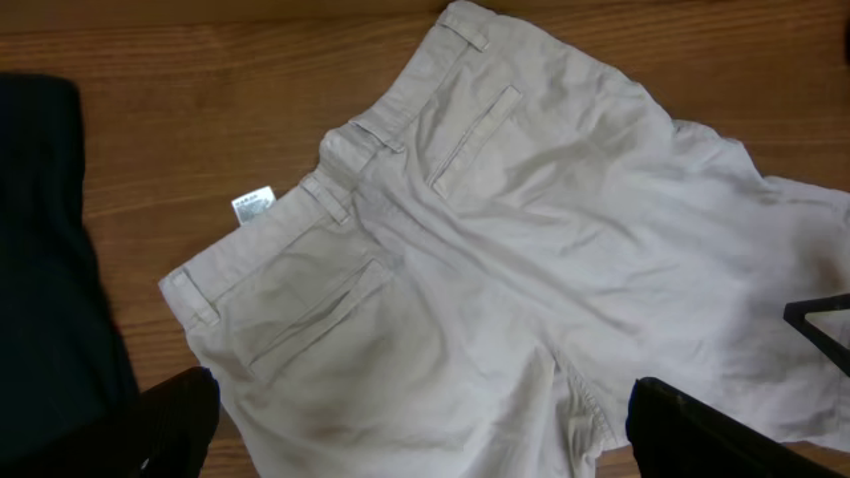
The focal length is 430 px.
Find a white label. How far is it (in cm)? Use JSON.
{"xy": [253, 203], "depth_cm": 39.3}
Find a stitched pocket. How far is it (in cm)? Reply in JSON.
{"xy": [485, 125], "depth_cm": 42.0}
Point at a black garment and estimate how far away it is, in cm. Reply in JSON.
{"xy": [67, 372], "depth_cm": 34.6}
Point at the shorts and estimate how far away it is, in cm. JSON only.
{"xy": [533, 247], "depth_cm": 41.2}
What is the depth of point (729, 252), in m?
0.429
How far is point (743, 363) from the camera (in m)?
0.419
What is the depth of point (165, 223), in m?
0.384
